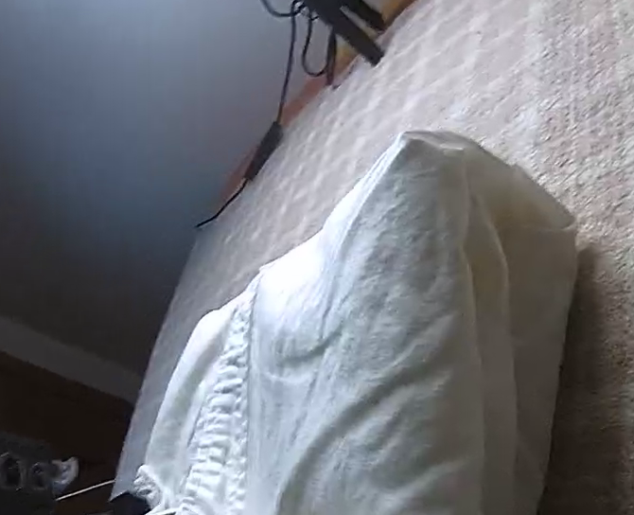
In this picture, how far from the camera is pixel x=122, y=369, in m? 1.811 m
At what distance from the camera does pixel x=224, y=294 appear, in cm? 49.9 cm
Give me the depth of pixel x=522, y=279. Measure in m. 0.136 m
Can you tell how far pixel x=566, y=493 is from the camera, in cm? 12.2 cm
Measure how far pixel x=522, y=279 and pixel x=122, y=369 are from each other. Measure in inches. 72.5 in
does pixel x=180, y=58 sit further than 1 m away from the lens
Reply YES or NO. NO
